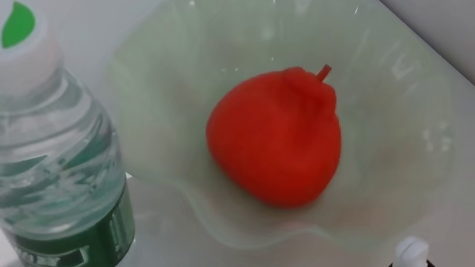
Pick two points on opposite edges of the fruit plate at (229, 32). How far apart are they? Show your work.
Actual span ≈ 22.3 cm
Opposite edges: (118, 115), (450, 112)
Span in pixels = √((450 - 118)² + (115 - 112)²) = 332 px
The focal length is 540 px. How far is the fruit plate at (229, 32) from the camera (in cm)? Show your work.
Distance = focal length × actual span / span in pixels = 540 × 22.3 / 332 = 36.3 cm
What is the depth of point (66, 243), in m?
0.24
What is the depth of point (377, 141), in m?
0.39
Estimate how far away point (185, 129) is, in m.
0.36
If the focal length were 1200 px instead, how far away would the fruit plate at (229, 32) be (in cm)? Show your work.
Distance = focal length × actual span / span in pixels = 1200 × 22.3 / 332 = 80.6 cm
